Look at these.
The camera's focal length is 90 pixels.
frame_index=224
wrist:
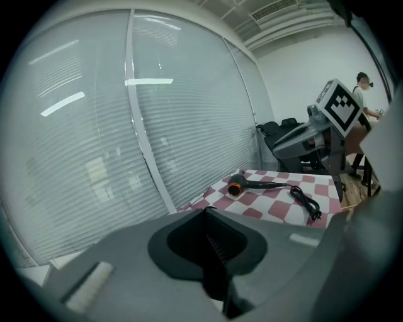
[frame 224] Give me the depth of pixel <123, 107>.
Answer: 29.2 cm
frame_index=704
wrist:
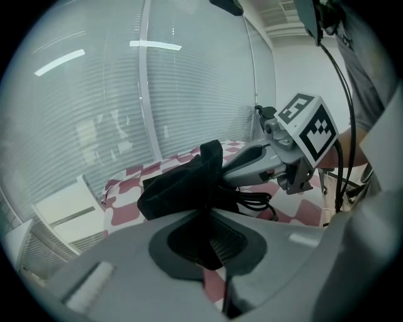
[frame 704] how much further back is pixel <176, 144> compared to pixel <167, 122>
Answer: 7.0 cm
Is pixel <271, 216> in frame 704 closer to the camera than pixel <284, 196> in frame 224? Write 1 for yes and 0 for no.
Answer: 1
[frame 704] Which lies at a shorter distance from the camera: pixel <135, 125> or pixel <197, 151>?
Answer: pixel <135, 125>
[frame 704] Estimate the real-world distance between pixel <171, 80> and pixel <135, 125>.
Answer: 28.5 cm
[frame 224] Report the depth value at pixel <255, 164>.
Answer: 96.2 cm
